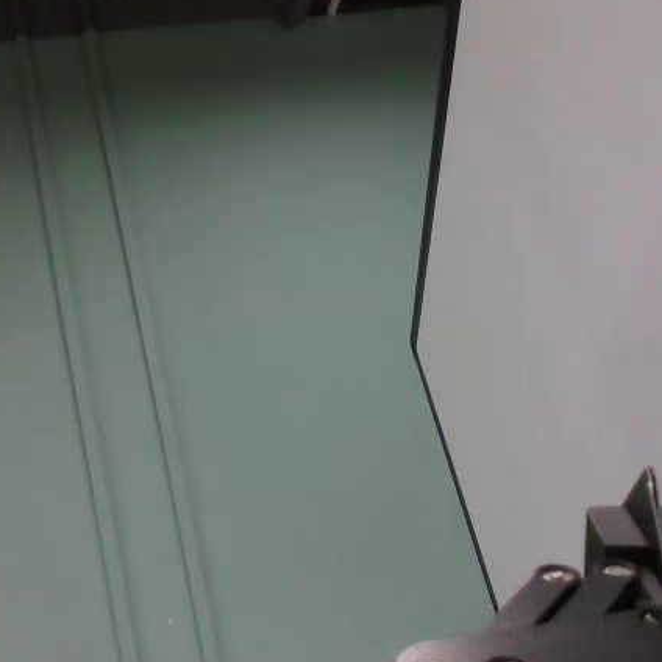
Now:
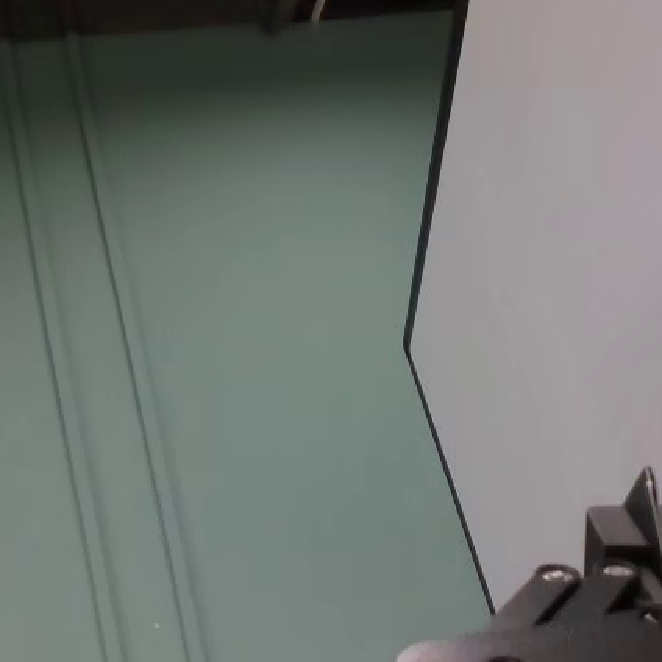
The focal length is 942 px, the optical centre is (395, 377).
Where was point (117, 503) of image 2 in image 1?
[132, 499]
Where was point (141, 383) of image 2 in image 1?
[156, 379]
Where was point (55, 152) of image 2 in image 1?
[72, 147]
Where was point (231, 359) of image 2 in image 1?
[246, 355]
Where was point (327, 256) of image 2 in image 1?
[343, 251]
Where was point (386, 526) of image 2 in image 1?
[401, 524]
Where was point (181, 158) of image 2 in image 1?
[198, 153]
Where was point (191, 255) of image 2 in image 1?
[206, 250]
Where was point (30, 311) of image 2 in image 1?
[46, 307]
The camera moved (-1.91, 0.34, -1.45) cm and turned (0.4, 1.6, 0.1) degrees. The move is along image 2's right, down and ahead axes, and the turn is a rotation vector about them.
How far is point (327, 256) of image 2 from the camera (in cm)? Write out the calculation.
In image 1: (343, 251)
Lens distortion: small
With the camera's turn undone = (343, 251) rotated by (-0.4, -1.6, -0.1) degrees = (316, 258)
Disparity in x = 316 − 327 = -11 px
Pixels from centre = 316 − 395 = -79 px
Depth = (focal length × move right − pixels from centre × move ahead) ÷ disparity = (942 × (-1.91) − (-79) × (-1.45)) ÷ (-11) = (-1799.22 − 114.55) ÷ (-11) = -1913.77 ÷ (-11) = 174.0 cm
